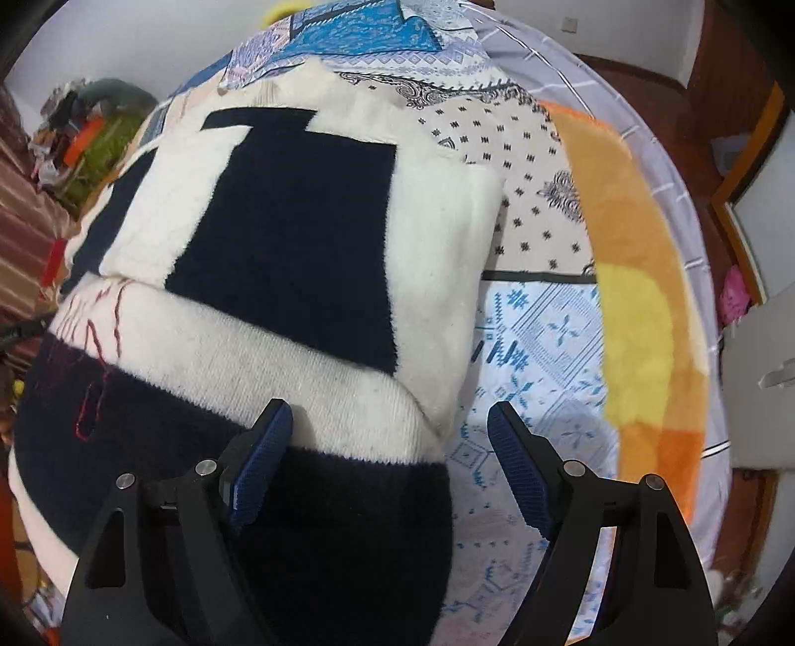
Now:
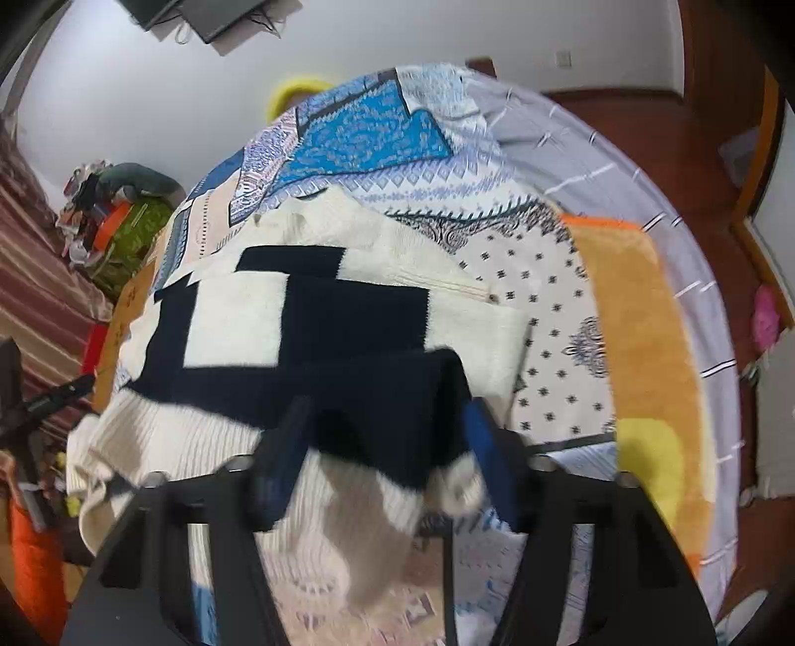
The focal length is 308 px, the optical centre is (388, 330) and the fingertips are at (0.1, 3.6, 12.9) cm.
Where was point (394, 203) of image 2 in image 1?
[377, 71]
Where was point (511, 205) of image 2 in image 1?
[491, 84]
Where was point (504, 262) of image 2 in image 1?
[480, 117]
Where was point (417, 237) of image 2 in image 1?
[394, 100]
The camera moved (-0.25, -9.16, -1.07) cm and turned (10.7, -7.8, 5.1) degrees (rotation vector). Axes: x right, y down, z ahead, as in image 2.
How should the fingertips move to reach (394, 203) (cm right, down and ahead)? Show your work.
Same point in image 1: (377, 71)
Lens distortion: too large to triangulate
Estimated depth ≈ 29.1 cm
Right of the camera ≈ 0.6 cm
Down from the camera ≈ -12.7 cm
Offset = (right, down, depth) - fingertips = (0.6, -12.7, 29.1) - (0.1, 3.6, 12.9) = (0.5, -16.3, 16.2) cm
Would closing now pinch that exact spot? no
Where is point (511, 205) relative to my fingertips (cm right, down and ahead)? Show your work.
Same point in image 1: (491, 84)
Lens distortion: too large to triangulate
Estimated depth ≈ 26.0 cm
Right of the camera ≈ 11.7 cm
Down from the camera ≈ -11.9 cm
Offset = (right, down, depth) - fingertips = (11.7, -11.9, 26.0) - (0.1, 3.6, 12.9) = (11.6, -15.5, 13.1) cm
Would closing now pinch that exact spot? no
